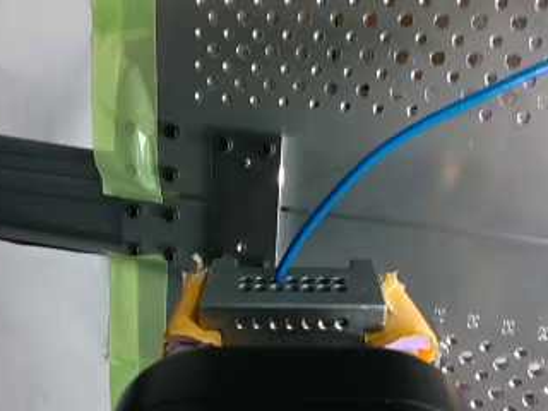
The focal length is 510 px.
Q1. am i right that point [35, 326] is further from camera than point [273, 83]
A1. yes

Q2. Estimate depth: point [524, 309].
A2. That's 30.3 cm.

Q3. i need the depth for point [365, 29]
A3. About 30.5 cm.

Q4. How much greater is the camera distance to point [81, 315] than to point [435, 65]?
A4. It's 12.5 cm farther away.

